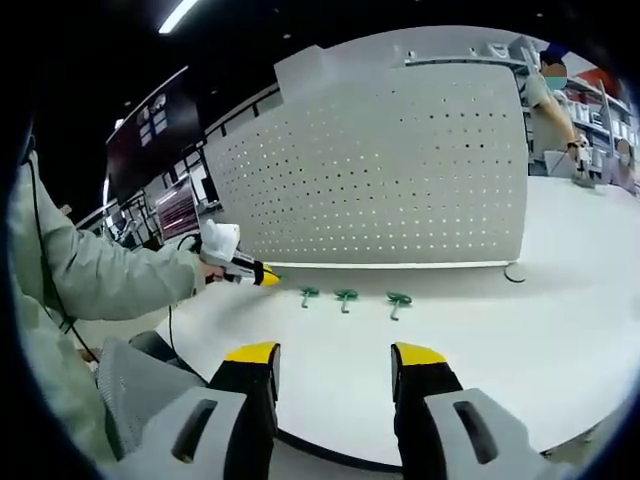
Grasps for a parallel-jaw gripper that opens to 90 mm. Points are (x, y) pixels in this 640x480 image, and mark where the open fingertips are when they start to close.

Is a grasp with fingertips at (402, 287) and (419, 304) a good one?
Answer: No

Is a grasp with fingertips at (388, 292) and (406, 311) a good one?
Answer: Yes

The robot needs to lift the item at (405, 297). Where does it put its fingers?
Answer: [[385, 290], [409, 314]]

